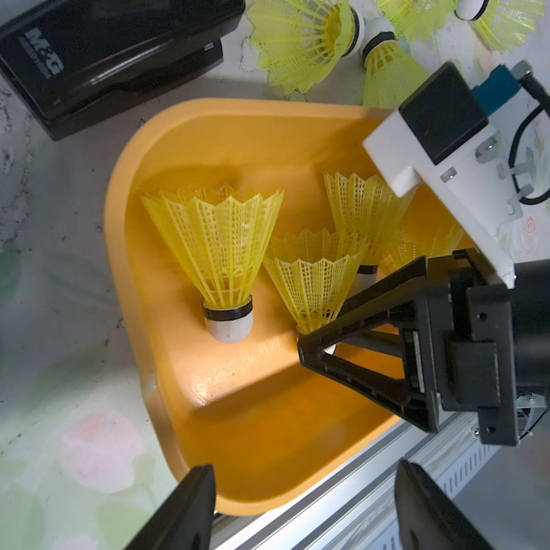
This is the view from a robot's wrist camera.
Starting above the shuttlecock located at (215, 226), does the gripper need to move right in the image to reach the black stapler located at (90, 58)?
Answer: No.
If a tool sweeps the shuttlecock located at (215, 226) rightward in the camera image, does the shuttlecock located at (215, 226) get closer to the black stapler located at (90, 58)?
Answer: No.
